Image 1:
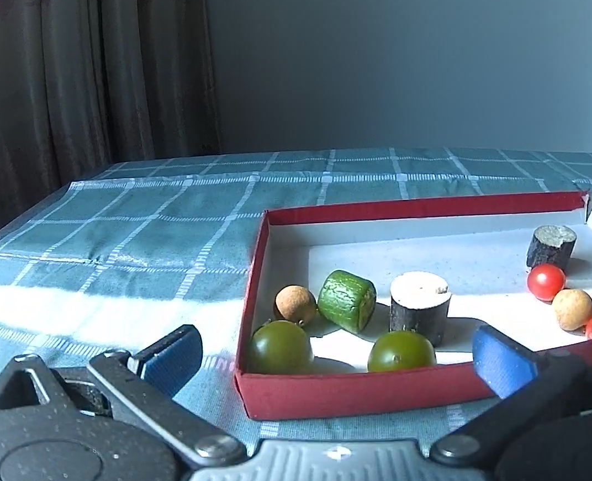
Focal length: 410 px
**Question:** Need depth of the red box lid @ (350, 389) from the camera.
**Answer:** 17.3 centimeters

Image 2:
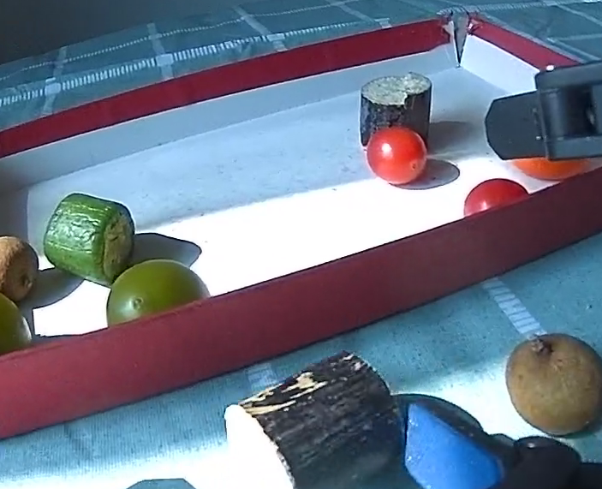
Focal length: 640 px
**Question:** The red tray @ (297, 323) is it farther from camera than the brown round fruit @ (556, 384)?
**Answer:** Yes

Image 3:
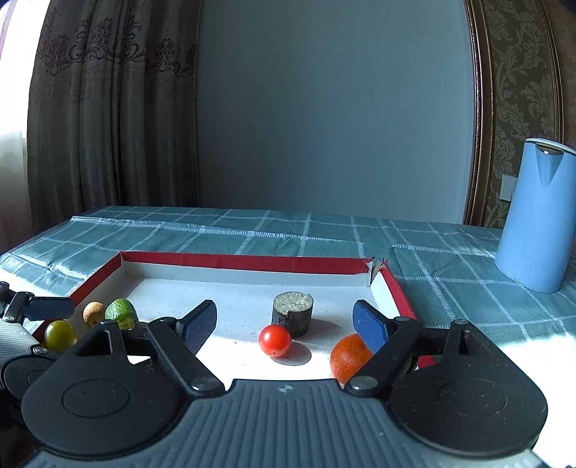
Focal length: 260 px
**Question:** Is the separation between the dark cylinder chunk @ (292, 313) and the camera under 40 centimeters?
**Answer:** Yes

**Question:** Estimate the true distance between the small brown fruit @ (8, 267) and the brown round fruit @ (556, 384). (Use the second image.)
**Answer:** 19.3 centimeters

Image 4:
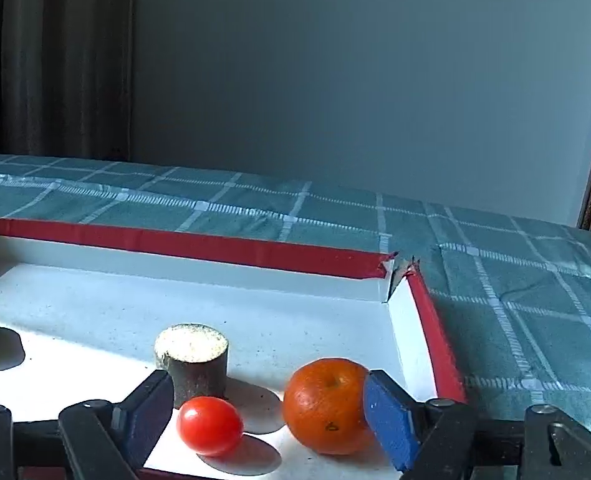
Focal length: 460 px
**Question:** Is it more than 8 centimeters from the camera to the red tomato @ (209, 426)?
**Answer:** Yes

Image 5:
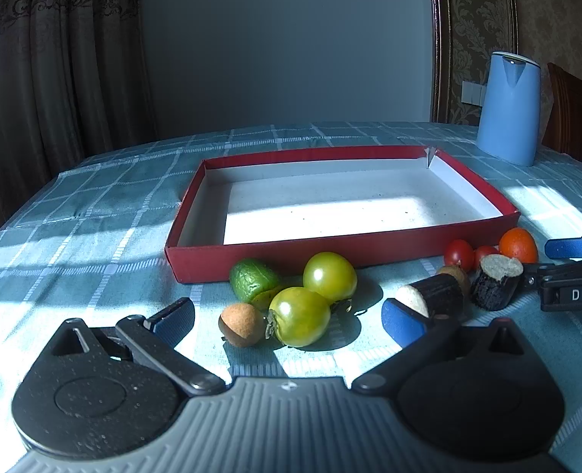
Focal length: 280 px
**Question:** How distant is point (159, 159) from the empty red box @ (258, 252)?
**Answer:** 37.2 centimeters

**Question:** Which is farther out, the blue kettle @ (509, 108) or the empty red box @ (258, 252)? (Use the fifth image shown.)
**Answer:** The blue kettle

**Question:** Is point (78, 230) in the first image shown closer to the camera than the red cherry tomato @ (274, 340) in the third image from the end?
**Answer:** No

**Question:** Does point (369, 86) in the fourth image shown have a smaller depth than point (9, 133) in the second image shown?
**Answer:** No

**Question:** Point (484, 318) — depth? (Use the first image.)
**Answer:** 24.0 centimeters

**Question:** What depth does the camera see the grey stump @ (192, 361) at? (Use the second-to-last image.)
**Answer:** 19.0 centimeters

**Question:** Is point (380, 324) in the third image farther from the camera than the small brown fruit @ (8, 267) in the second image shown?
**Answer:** No

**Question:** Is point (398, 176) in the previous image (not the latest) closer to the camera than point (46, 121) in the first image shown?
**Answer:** No

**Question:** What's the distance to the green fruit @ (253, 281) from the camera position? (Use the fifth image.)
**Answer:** 16.6 centimeters

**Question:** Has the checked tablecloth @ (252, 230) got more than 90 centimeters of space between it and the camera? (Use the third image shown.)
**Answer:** No

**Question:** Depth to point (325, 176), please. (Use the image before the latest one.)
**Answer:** 114.4 centimeters

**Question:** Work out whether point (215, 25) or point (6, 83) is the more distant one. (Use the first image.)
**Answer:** Point (215, 25)

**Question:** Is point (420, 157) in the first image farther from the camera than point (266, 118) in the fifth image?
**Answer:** No

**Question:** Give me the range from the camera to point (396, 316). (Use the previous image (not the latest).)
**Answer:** 29.2 centimeters

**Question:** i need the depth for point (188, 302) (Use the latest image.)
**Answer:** 12.8 centimeters

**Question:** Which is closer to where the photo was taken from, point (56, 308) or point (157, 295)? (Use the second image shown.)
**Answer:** Point (157, 295)

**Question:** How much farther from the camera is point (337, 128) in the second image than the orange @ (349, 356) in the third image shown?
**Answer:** 16.7 centimeters

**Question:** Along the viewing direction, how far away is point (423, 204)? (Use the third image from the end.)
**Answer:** 93.2 centimeters

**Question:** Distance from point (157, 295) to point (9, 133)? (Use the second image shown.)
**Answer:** 18.1 centimeters

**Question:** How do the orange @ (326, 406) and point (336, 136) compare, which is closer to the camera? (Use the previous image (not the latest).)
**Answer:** The orange @ (326, 406)

